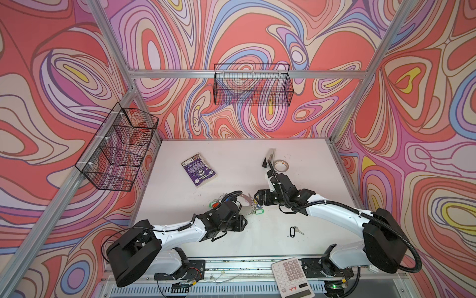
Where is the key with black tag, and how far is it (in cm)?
(293, 229), 85.6 cm
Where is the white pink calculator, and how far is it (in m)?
(292, 281), 0.705 m
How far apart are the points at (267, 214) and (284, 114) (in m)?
0.624
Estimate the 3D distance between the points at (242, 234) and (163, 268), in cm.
37.8
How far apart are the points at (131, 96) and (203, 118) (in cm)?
40.4
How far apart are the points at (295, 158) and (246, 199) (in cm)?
42.5
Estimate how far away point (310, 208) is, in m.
0.581
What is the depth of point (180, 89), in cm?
100.5
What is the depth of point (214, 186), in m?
1.007
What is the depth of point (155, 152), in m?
1.215
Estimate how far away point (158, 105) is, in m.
1.070
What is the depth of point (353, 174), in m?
1.072
